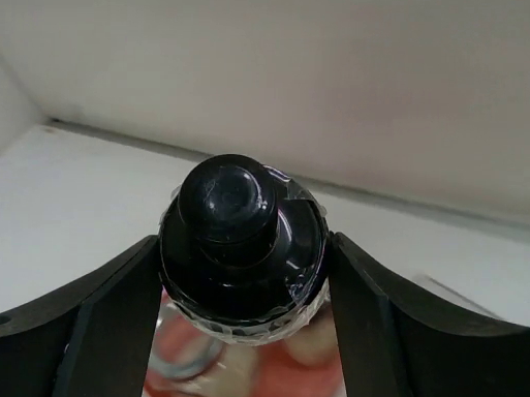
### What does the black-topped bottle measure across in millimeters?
Maybe 54 millimetres.

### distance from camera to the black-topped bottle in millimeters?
I'd estimate 114 millimetres.

